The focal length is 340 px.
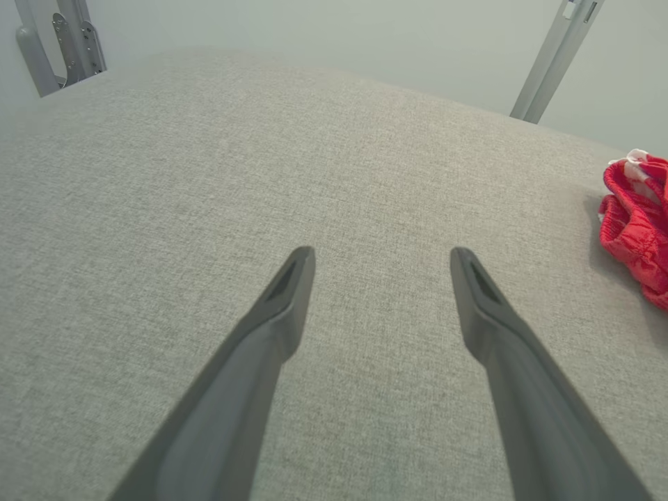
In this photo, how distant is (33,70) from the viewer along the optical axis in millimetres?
650

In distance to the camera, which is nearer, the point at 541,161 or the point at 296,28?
the point at 541,161

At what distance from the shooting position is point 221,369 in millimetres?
71

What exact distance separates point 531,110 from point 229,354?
0.75 meters

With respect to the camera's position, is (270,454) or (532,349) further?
(270,454)

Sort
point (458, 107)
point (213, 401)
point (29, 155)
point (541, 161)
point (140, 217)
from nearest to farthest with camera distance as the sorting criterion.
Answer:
point (213, 401)
point (140, 217)
point (29, 155)
point (541, 161)
point (458, 107)

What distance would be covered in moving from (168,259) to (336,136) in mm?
158

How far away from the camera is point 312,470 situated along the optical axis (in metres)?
0.13

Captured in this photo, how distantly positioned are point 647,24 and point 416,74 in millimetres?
400

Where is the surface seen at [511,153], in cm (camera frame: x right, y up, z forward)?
(16.4, 9.0, 29.5)

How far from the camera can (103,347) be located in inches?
5.85

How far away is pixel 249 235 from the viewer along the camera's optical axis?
19.1 centimetres

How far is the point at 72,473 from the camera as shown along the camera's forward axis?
0.406 feet

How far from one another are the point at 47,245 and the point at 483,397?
0.22 meters

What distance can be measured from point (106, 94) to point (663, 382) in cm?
41.5

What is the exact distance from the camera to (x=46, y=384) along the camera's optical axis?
0.14 m

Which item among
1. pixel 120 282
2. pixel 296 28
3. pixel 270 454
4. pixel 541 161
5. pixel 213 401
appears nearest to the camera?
pixel 213 401

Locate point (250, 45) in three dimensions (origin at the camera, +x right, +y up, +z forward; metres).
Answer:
(-0.162, 0.401, 0.663)

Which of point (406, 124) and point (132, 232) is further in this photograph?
point (406, 124)

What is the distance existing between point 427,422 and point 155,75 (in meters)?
0.34

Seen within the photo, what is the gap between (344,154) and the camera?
0.25 meters

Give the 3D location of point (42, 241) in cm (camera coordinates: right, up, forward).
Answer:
(-14.2, 0.5, 17.6)

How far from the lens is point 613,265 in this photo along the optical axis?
8.08 inches
